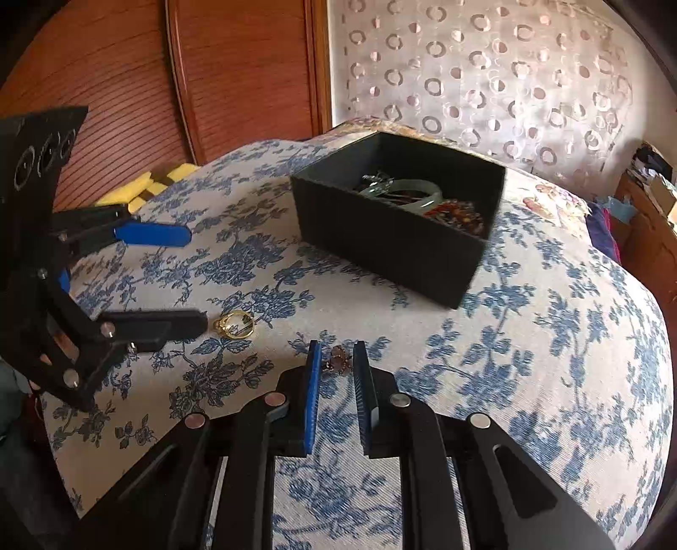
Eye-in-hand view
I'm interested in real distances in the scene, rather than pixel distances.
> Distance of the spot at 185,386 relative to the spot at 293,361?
Just about 68 millimetres.
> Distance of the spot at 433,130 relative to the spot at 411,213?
Just about 2076 millimetres.
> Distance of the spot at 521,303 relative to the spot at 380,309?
Just about 104 millimetres.
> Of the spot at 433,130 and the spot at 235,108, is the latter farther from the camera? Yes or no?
No.
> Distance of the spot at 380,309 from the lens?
It's about 157 millimetres away.
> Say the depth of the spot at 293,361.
Close to 137 millimetres.
